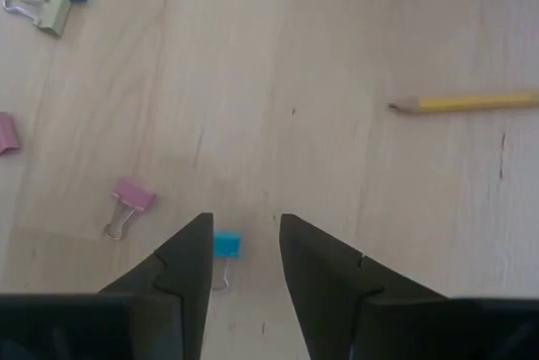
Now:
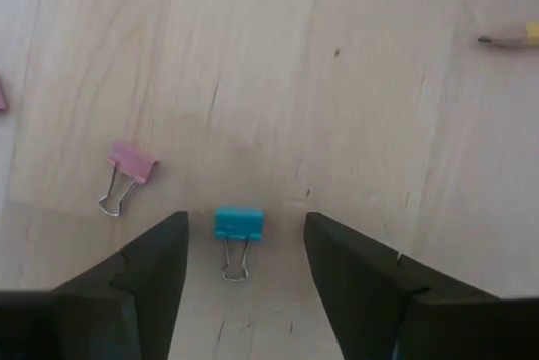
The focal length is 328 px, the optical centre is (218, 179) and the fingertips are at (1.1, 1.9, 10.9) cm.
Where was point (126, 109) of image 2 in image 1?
[127, 150]
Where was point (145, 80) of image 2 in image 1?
[143, 127]
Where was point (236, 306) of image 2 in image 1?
[220, 311]
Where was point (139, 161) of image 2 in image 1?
[139, 194]
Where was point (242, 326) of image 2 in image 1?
[224, 328]
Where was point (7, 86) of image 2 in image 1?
[19, 129]
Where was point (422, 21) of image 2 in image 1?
[352, 91]
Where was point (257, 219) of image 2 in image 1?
[234, 240]
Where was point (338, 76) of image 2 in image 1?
[294, 129]
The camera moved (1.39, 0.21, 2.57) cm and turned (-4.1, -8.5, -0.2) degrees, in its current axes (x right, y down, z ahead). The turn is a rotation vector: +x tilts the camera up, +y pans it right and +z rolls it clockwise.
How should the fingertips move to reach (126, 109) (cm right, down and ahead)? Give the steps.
Match in image 1: (127, 150)
Lens distortion: small
Corrected for the turn = (127, 150) rotated by (4.1, 8.5, 0.2) degrees = (177, 127)
Shift in x = 177 - 126 = 51 px
Pixels from centre = 177 - 218 = -41 px
Depth = (focal length · move right - pixels from centre · move ahead) / shift = (328 · 1.39 - (-41) · 2.57) / 51 = (455.92 - (-105.37)) / 51 = 561.29 / 51 = 11.0 cm
Right of the camera = (x - centre x) · depth / focal length = (126 - 218) · 11.0 / 328 = -3.1 cm
Down from the camera = (y - centre y) · depth / focal length = (109 - 179) · 11.0 / 328 = -2.3 cm
From the fingertips = (right, down, depth) - fingertips = (-3.1, -2.3, 11.0) - (1.1, 1.9, 10.9) = (-4.2, -4.2, 0.1) cm
Between the fingers? no
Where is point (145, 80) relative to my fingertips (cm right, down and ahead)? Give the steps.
Match in image 1: (143, 127)
Lens distortion: small
Corrected for the turn = (143, 127) rotated by (4.1, 8.5, 0.2) degrees = (192, 104)
Shift in x = 192 - 145 = 47 px
Pixels from centre = 192 - 218 = -26 px
Depth = (focal length · move right - pixels from centre · move ahead) / shift = (328 · 1.39 - (-26) · 2.57) / 47 = (455.92 - (-66.82)) / 47 = 522.74 / 47 = 11.1 cm
Right of the camera = (x - centre x) · depth / focal length = (145 - 218) · 11.1 / 328 = -2.5 cm
Down from the camera = (y - centre y) · depth / focal length = (80 - 179) · 11.1 / 328 = -3.4 cm
From the fingertips = (right, down, depth) - fingertips = (-2.5, -3.4, 11.1) - (1.1, 1.9, 10.9) = (-3.6, -5.3, 0.2) cm
Between the fingers? no
